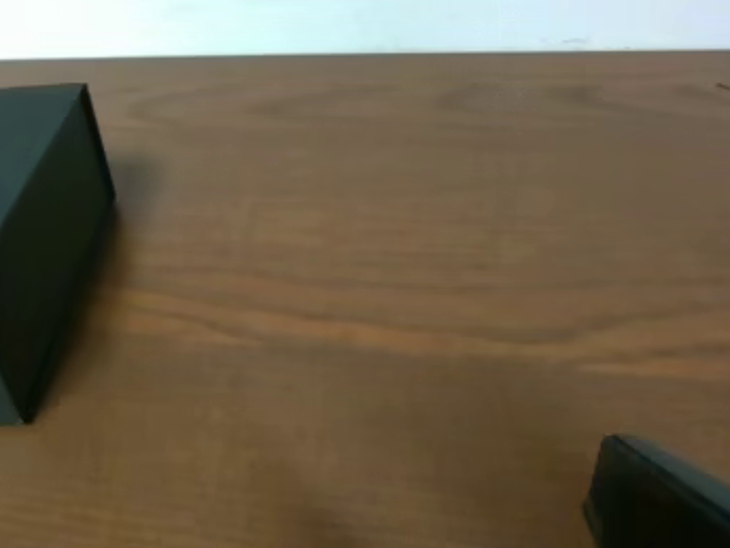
Could you work out the distance between the spot at pixel column 344, row 478 and the spot at pixel column 533, row 64? Answer in cm. 39.8
Could you work out the distance between the spot at pixel column 476, row 115 and the spot at pixel column 591, row 113? Answer in cm. 7.6
Could you work out the distance between the spot at pixel column 389, row 204 and the spot at pixel column 497, row 464? Answer in cm. 18.1
I'd like the distance from the camera to the spot at pixel column 344, row 478. Answer in cm. 27.4
Who's farther from the camera here, the spot at pixel column 497, row 464 or the spot at pixel column 614, row 521? spot at pixel column 497, row 464
Looking at this photo, what's the depth of the spot at pixel column 389, row 204? Answer in cm. 41.6
Where along the depth axis is the spot at pixel column 476, row 115, counting from the camera? Answer in cm. 49.9
